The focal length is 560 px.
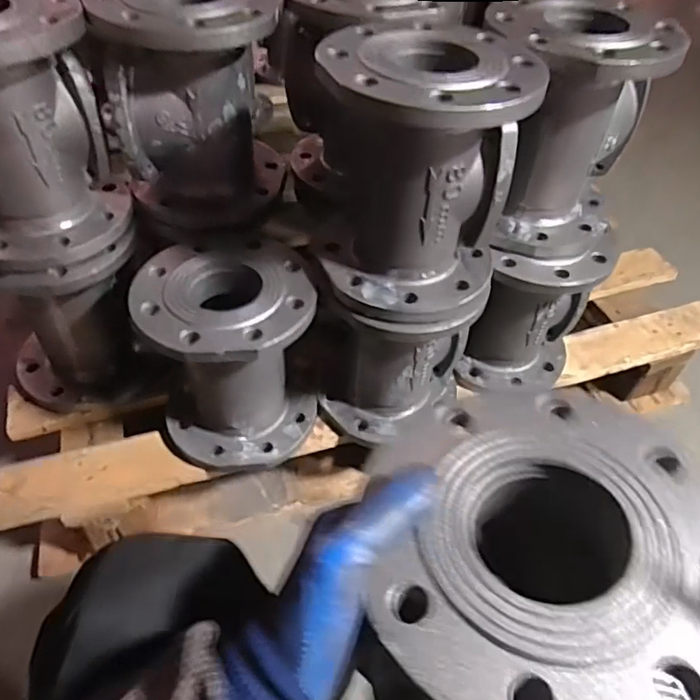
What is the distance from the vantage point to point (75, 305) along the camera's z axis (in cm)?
67.1

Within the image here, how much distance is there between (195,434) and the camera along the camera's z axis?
713mm

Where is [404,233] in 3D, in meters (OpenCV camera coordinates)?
(0.052, -0.113, 0.539)

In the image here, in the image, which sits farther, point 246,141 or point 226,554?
point 246,141

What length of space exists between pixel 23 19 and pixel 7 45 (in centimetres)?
4.8

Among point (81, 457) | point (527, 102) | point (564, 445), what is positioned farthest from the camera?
point (81, 457)

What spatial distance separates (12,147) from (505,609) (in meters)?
0.586

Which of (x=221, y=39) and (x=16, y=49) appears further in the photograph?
(x=221, y=39)

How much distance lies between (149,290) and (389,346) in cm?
27.2

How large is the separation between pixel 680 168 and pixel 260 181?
1502mm

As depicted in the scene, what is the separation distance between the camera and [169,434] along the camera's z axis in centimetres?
71.3

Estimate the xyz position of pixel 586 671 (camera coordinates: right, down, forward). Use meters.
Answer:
(0.100, 0.136, 0.235)

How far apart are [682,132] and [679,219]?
38.3 centimetres

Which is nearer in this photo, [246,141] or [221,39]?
[221,39]

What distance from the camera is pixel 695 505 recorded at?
0.286m

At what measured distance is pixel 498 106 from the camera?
1.370ft

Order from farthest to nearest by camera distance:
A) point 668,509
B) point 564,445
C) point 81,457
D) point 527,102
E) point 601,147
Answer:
point 81,457 → point 601,147 → point 527,102 → point 564,445 → point 668,509

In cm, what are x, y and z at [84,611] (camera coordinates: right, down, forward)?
(-15.2, 15.0, 31.9)

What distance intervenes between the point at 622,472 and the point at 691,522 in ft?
0.125

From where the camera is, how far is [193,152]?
2.066ft

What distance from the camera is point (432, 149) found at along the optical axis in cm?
47.9

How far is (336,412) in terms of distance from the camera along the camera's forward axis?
75.1cm

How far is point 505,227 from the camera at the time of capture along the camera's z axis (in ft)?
2.172
